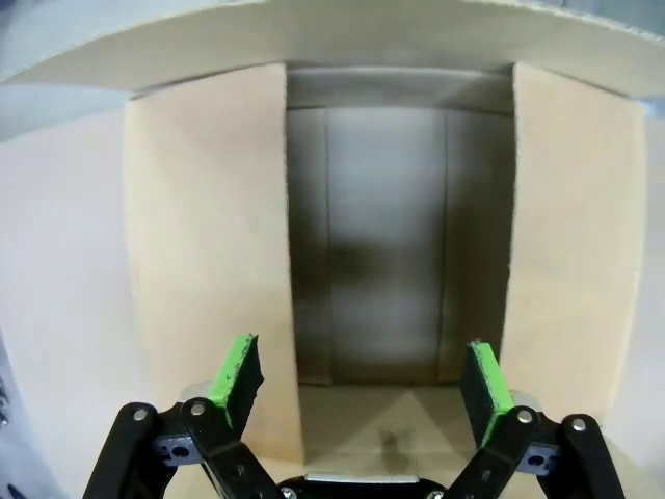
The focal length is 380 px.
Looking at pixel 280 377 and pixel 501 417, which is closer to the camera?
pixel 501 417

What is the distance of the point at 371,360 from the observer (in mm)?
331

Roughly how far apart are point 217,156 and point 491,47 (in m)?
0.154

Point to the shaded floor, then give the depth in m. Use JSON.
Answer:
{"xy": [384, 239], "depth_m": 0.313}

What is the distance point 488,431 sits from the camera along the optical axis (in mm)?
101

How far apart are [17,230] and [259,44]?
0.436 meters

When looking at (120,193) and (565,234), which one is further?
(120,193)

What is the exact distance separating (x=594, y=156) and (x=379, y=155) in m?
0.173

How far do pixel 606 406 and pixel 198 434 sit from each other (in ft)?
0.856

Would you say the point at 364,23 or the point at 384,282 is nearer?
the point at 364,23

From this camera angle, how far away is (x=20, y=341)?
15.42 inches

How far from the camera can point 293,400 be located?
0.718 feet

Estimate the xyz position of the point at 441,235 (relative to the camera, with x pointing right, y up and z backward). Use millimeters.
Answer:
(91, 16, -307)

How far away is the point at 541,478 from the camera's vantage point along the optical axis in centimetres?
9.0

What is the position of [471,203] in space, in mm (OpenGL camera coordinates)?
(116, 43, -299)

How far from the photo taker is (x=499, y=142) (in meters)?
0.288

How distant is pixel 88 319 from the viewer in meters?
0.368

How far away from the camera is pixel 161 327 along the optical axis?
0.239 metres
